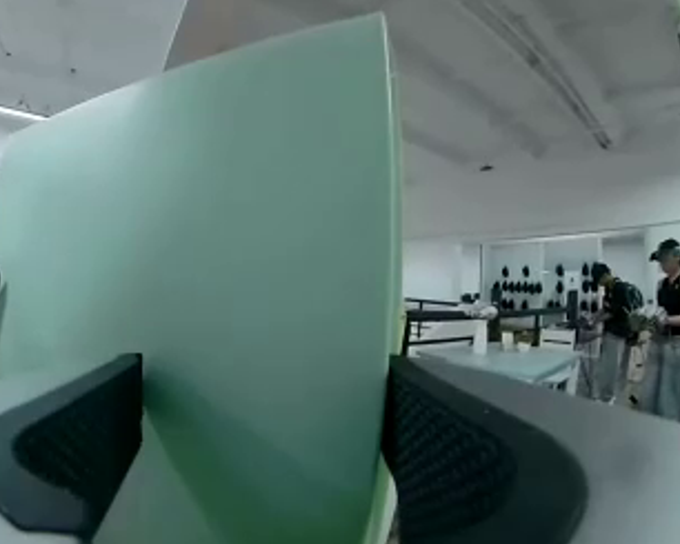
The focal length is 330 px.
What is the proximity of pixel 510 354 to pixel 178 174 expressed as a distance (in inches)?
106.72

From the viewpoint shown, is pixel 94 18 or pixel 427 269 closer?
pixel 94 18

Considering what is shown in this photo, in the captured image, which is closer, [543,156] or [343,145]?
[343,145]

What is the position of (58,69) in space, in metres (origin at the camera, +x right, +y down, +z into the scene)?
(-3.987, -2.784, 3.147)

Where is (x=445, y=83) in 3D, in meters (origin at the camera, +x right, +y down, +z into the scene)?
(1.357, -2.182, 3.633)

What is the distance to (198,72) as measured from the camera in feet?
0.344

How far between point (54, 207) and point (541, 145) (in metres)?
6.570

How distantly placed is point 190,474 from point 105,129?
139 millimetres

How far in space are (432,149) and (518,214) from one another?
82.76 inches

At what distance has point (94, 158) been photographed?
113mm

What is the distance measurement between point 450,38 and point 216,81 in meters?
3.674

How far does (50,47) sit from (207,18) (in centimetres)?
399.1

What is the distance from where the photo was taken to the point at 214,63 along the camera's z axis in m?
0.104

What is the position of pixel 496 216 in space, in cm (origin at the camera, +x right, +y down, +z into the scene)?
(306.6, -97.7, 642.0)

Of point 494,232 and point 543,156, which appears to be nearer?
point 543,156

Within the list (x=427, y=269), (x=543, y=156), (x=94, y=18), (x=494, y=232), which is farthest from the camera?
(x=427, y=269)

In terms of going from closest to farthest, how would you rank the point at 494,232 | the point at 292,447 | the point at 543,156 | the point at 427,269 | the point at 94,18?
the point at 292,447
the point at 94,18
the point at 543,156
the point at 494,232
the point at 427,269

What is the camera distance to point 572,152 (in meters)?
5.246

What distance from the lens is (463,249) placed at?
770.7cm

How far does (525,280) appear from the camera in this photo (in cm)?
755.0

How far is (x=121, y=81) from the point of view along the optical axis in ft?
11.842

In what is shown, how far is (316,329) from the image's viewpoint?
0.091 metres

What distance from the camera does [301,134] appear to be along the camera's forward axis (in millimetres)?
96
